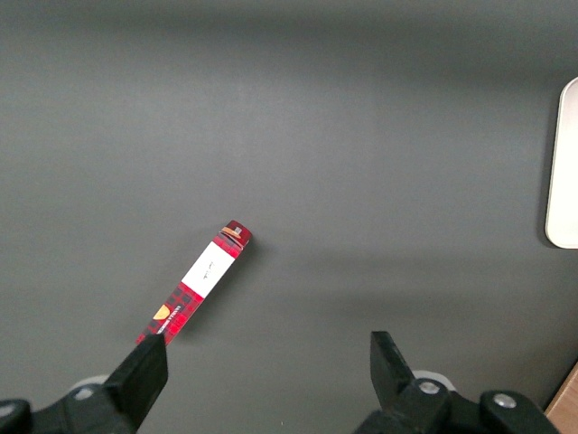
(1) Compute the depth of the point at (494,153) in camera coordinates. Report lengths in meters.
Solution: 0.540 m
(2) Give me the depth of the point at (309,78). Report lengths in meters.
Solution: 0.523 m
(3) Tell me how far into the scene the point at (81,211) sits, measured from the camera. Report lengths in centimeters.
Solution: 54.8 cm
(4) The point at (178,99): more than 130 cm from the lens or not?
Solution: no
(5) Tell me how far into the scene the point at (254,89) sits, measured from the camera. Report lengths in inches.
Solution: 20.7 in
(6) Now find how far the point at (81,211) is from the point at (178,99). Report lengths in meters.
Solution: 0.232 m
